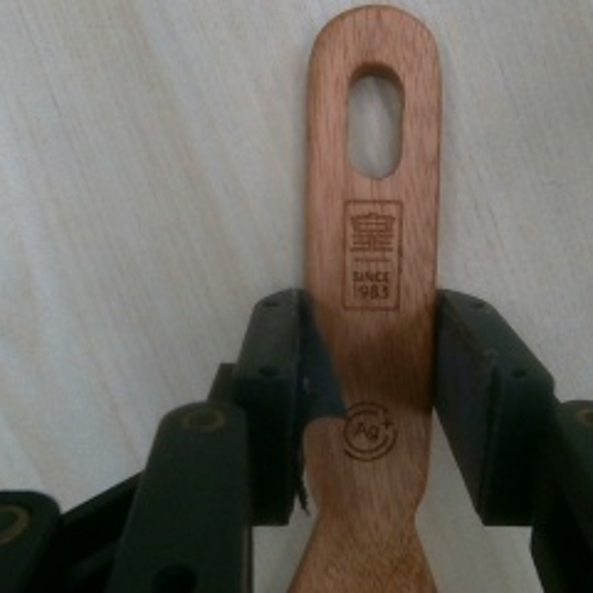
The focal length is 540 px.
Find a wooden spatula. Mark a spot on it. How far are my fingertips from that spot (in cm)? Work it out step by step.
Where the fingertips would meet: at (360, 327), depth ≈ 11.2 cm
Wooden spatula: at (371, 216), depth ≈ 8.6 cm
Ahead = object depth - fingertip depth = 8.6 - 11.2 = -2.6 cm
Right of the fingertips ≈ 0.0 cm
Down from the fingertips ≈ -1.9 cm
Total distance = √(ahead² + right² + down²) = √((-2.6)² + 0.0² + (-1.9)²) = 3.2 cm
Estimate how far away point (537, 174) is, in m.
0.108
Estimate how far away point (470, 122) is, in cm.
10.7
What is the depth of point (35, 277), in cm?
11.1
